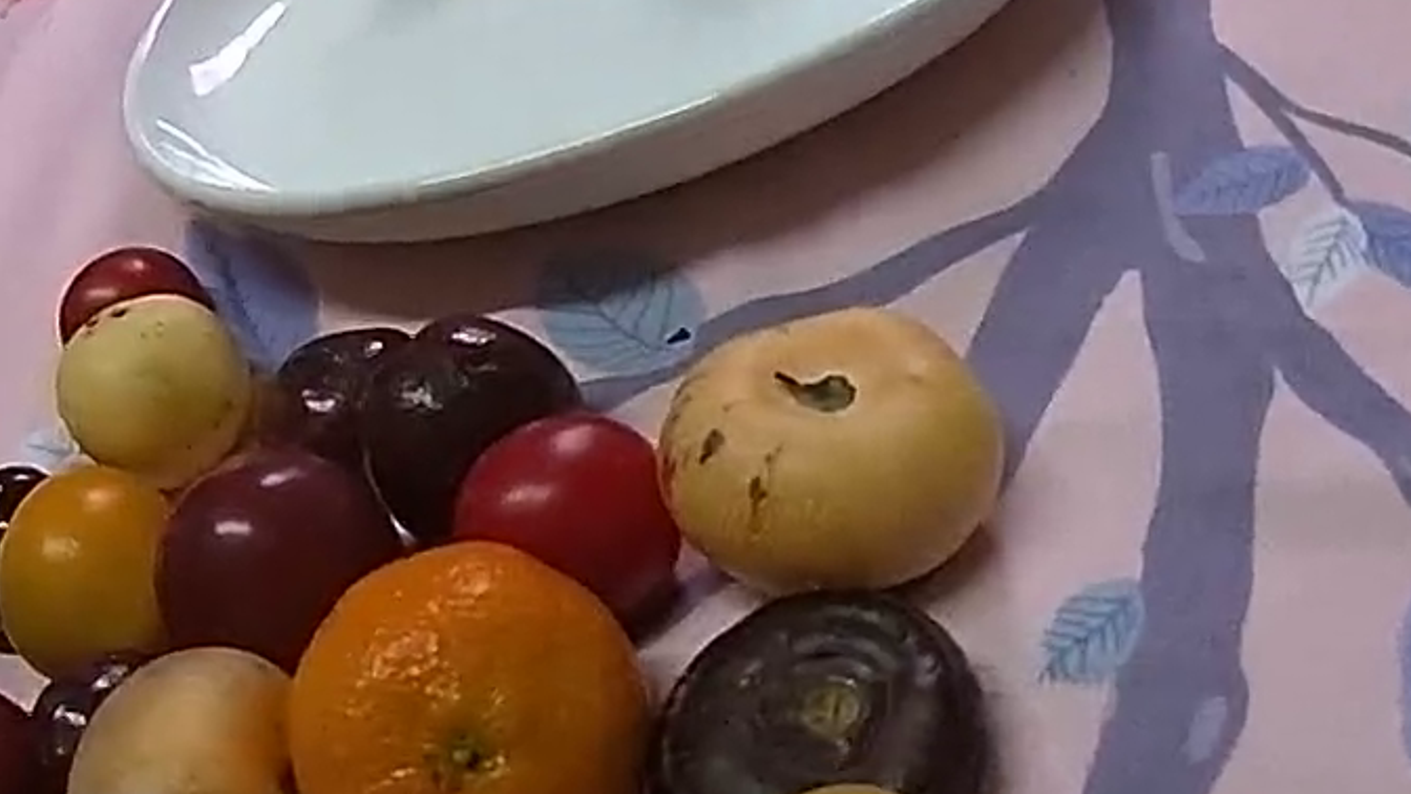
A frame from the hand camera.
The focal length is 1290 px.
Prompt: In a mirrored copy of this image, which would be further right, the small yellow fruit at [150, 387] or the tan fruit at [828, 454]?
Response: the small yellow fruit

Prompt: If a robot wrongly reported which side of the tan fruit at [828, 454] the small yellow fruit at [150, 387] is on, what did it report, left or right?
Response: right

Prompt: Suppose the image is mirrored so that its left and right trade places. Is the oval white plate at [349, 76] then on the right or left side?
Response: right

